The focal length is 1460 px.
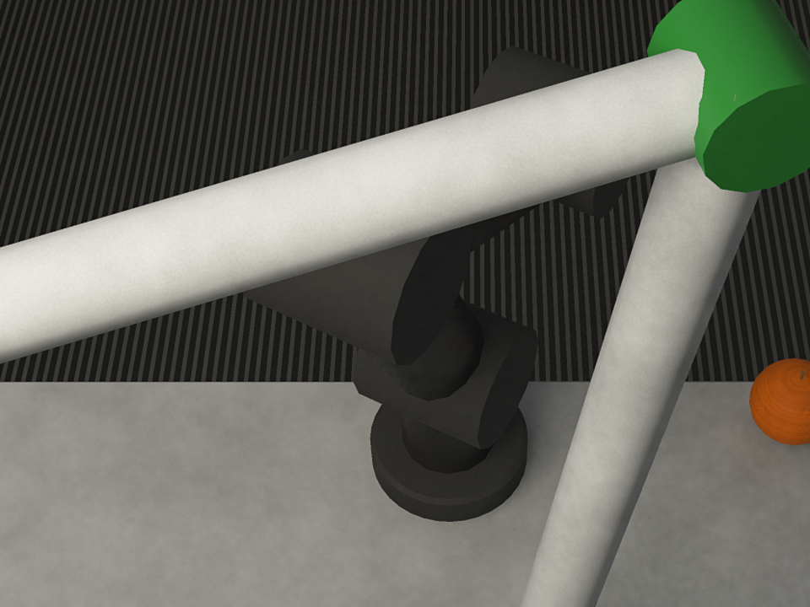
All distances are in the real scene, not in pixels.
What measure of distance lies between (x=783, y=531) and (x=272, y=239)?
2.605 ft

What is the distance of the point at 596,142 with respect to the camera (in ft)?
1.731

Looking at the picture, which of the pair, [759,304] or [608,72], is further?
[759,304]

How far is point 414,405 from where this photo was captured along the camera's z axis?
1118mm

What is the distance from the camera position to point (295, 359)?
2.495 meters

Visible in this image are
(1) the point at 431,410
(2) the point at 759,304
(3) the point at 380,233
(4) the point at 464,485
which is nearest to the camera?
(3) the point at 380,233

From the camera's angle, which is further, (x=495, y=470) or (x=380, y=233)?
(x=495, y=470)

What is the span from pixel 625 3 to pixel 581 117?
258.7 cm

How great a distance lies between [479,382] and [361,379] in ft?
0.334

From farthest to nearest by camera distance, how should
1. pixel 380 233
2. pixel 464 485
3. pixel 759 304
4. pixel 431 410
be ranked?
pixel 759 304 → pixel 464 485 → pixel 431 410 → pixel 380 233

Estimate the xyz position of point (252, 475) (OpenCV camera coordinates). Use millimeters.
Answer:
(-131, 148, 1252)

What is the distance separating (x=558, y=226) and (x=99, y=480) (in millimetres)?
1530

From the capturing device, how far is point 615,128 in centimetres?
52.7

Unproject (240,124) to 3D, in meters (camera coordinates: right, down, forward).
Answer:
(-0.323, -0.351, 2.851)

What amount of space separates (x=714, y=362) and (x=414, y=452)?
1.353 m

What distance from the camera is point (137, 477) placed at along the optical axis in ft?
4.121

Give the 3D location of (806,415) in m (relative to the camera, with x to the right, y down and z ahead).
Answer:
(0.331, 0.092, 1.201)

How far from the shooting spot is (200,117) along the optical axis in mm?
2867

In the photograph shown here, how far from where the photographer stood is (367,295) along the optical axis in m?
0.845

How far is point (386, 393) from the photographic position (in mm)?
1127

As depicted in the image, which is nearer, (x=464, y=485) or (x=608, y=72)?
(x=608, y=72)

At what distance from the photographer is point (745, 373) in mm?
2439

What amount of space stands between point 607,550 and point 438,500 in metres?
0.424
